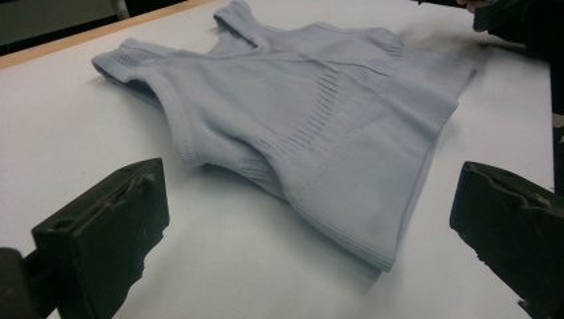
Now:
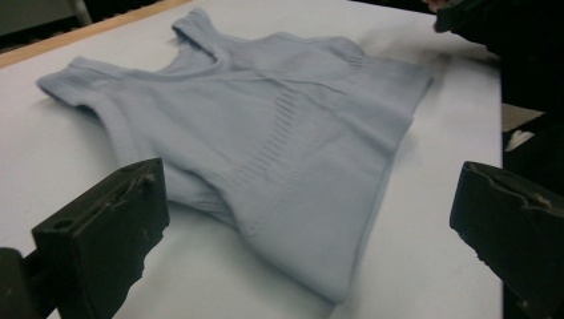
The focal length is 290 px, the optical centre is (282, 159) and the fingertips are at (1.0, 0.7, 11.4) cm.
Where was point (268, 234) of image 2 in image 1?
[313, 200]
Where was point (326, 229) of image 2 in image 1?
[370, 201]
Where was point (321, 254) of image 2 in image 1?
[366, 223]
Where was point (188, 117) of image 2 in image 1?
[234, 91]
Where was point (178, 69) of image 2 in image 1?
[221, 53]
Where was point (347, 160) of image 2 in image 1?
[390, 139]
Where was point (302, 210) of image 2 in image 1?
[346, 182]
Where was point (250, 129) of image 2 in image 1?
[294, 105]
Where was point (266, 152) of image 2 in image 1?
[310, 126]
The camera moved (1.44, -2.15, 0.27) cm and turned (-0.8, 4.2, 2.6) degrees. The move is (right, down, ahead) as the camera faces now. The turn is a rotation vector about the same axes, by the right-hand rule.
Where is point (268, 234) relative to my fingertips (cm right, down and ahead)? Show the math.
Match in image 1: (313, 200)
Lens distortion: small
With the camera's turn undone = (313, 200) rotated by (0.8, -4.2, -2.6) degrees = (293, 195)
Parallax in y = 195 − 234 = -39 px
Pixels from centre = 195 − 159 = 36 px
Depth = (focal length × move down − pixels from centre × move ahead) / parallax = (290 × (-2.15) − 36 × 0.27) / (-39) = (-623.5 − 9.72) / (-39) = -633.22 / (-39) = 16.2 cm
Right of the camera = (x − centre x) × depth / focal length = (268 − 282) × 16.2 / 290 = -0.8 cm
Down from the camera = (y − centre y) × depth / focal length = (234 − 159) × 16.2 / 290 = 4.2 cm
From the fingertips = (right, down, depth) − fingertips = (-0.8, 4.2, 16.2) − (1.0, 0.7, 11.4) = (-1.8, 3.5, 4.8) cm
Between the fingers? no
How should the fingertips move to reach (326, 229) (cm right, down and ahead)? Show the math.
Match in image 1: (370, 201)
Lens distortion: small
With the camera's turn undone = (370, 201) rotated by (0.8, -4.2, -2.6) degrees = (349, 193)
Parallax in y = 193 − 229 = -36 px
Pixels from centre = 193 − 159 = 34 px
Depth = (focal length × move down − pixels from centre × move ahead) / parallax = (290 × (-2.15) − 34 × 0.27) / (-36) = (-623.5 − 9.18) / (-36) = -632.68 / (-36) = 17.6 cm
Right of the camera = (x − centre x) × depth / focal length = (326 − 282) × 17.6 / 290 = 2.7 cm
Down from the camera = (y − centre y) × depth / focal length = (229 − 159) × 17.6 / 290 = 4.2 cm
From the fingertips = (right, down, depth) − fingertips = (2.7, 4.2, 17.6) − (1.0, 0.7, 11.4) = (1.7, 3.5, 6.2) cm
Between the fingers? no
